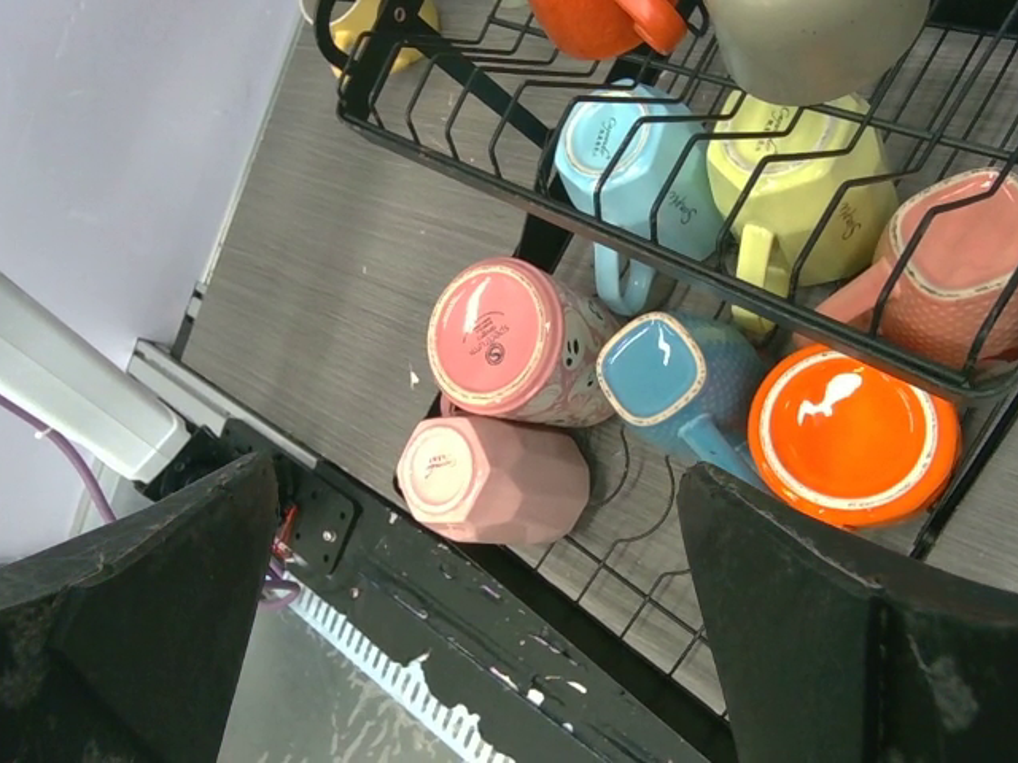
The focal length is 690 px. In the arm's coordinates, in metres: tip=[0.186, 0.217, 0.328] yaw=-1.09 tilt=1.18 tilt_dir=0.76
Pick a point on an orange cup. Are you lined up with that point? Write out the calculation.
Orange cup: pixel (854, 436)
Going straight down, the gripper lands at: (771, 518)
Gap right in the image ≈ 0.059 m
Gap up in the image ≈ 0.030 m
Image right, in the arm's axes = (cos(yaw), sin(yaw)) = (cos(-1.09), sin(-1.09)) = (0.462, -0.887)
Image up, in the arm's axes = (-sin(yaw), cos(yaw)) = (0.887, 0.462)
Move = gap right × image right + gap up × image up = 0.059 × (0.462, -0.887) + 0.030 × (0.887, 0.462) = (0.054, -0.038) m
New position = tip + move = (0.186, 0.217) + (0.054, -0.038) = (0.240, 0.179) m
Distance to move = √(0.054² + (-0.038)²) = 0.066 m
Lined up (within 0.02 m)? 0.066 ≥ 0.02, so no
